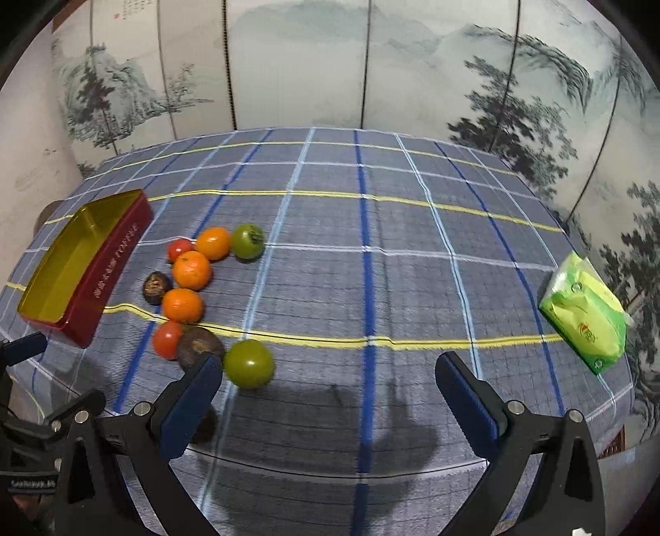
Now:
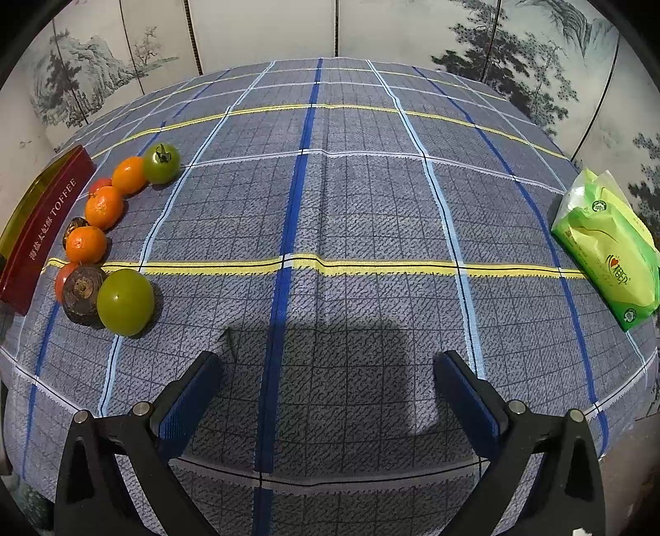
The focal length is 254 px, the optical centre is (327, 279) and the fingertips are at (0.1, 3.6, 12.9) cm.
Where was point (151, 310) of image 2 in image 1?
[271, 371]
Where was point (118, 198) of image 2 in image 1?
[207, 265]
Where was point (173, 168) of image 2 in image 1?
[260, 248]
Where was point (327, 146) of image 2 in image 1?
[383, 243]
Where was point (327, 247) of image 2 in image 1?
[393, 330]
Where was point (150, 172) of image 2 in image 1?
[241, 249]
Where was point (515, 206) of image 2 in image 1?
[513, 291]
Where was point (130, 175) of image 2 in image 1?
[216, 246]
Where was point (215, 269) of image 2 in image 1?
[317, 343]
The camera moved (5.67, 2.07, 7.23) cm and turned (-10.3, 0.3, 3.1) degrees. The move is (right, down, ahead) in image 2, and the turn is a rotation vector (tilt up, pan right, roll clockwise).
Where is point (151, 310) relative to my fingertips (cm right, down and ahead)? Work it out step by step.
Match in image 1: (271, 371)
Lens distortion: too large to triangulate
Estimated depth ≈ 11.2 cm
Right of the camera ≈ -9.5 cm
Down from the camera ≈ 1.7 cm
From the fingertips = (right, down, depth) - fingertips = (-9.5, 1.7, 11.2) - (0.1, 3.6, 12.9) = (-9.6, -1.9, -1.7) cm
If I closed now, would that point be between the fingertips? no
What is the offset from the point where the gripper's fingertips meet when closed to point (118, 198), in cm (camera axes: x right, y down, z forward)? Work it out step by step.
Match in image 1: (207, 265)
Lens distortion: too large to triangulate
Estimated depth ≈ 15.0 cm
Right of the camera ≈ -17.5 cm
Down from the camera ≈ -6.8 cm
From the fingertips = (right, down, depth) - fingertips = (-17.5, -6.8, 15.0) - (0.1, 3.6, 12.9) = (-17.6, -10.4, 2.1) cm
If I closed now, would that point be between the fingertips? no
